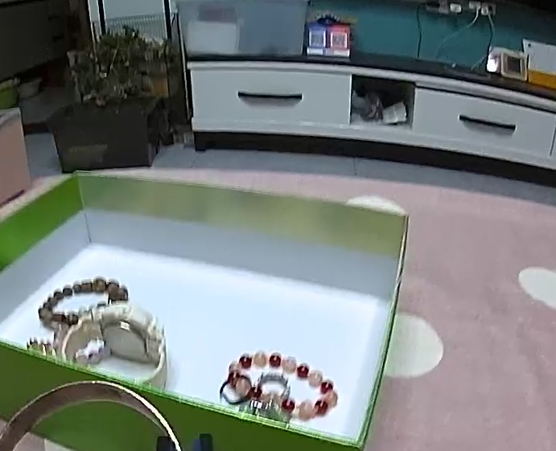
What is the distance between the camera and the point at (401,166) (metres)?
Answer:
1.891 m
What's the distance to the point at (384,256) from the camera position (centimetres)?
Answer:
35.6 cm
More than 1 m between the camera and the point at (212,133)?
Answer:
Yes
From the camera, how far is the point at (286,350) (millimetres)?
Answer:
318 mm
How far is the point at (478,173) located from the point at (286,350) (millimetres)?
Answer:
1816 mm
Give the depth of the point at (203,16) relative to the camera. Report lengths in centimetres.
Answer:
173.5 cm
